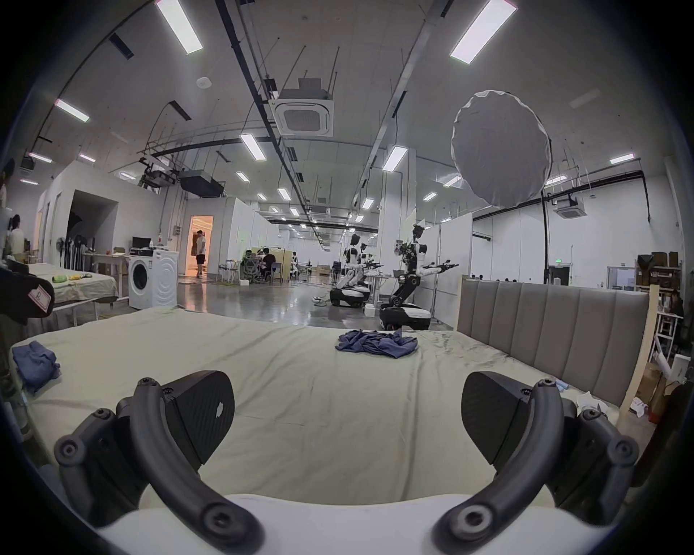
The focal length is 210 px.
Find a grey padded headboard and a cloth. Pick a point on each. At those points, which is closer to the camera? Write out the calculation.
Grey padded headboard: at (519, 317), depth: about 71.9 cm
Cloth: at (394, 345), depth: about 81.8 cm
Depths: 71.9 < 81.8
Answer: grey padded headboard
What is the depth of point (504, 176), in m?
0.999
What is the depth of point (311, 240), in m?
8.401
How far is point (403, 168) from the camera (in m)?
6.393
